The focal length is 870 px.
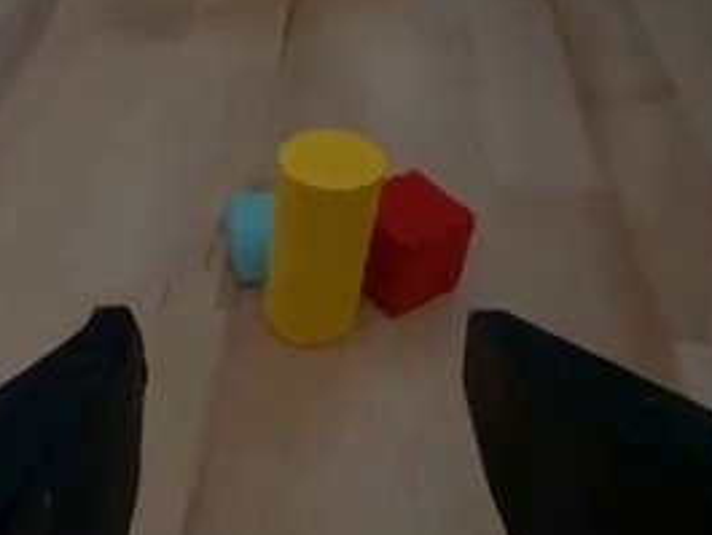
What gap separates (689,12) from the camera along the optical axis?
1.581 feet

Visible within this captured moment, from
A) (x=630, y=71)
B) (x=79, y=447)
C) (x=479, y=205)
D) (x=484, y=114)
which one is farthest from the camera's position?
(x=630, y=71)

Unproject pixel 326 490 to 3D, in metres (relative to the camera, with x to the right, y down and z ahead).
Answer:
(-0.008, 0.057, 0.228)

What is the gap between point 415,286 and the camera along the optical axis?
273 mm

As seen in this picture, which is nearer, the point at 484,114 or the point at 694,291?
the point at 694,291

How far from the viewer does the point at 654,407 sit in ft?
0.28

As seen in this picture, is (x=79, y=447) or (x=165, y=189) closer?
(x=79, y=447)

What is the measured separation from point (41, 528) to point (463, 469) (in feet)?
0.61

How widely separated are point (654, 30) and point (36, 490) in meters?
0.46

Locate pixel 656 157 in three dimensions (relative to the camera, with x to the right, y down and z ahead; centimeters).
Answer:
(12.0, -4.5, 36.7)

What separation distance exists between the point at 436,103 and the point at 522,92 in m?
0.04

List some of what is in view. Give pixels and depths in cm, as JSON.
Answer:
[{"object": "upright yellow cylinder", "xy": [323, 232], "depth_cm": 23.6}, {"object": "red cube", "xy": [417, 240], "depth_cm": 26.0}, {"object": "light blue block", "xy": [251, 237], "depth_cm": 27.5}]

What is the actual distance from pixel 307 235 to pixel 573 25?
27.3 centimetres

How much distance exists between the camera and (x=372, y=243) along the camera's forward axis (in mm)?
268

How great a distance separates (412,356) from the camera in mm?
267

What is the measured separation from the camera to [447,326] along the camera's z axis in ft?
0.91

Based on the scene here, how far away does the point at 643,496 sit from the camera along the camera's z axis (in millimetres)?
75

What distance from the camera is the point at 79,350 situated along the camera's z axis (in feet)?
0.29
